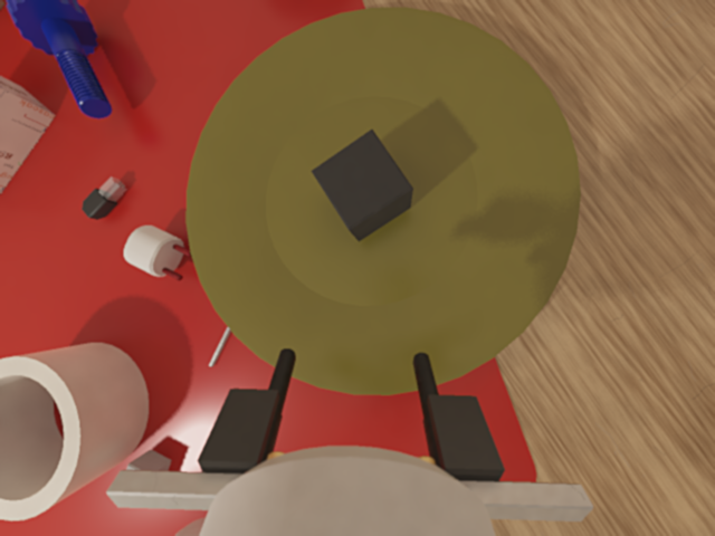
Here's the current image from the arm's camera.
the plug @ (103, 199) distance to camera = 8.9 inches
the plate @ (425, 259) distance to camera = 7.6 inches
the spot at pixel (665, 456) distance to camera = 6.7 inches
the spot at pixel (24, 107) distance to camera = 9.2 inches
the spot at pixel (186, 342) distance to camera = 8.7 inches
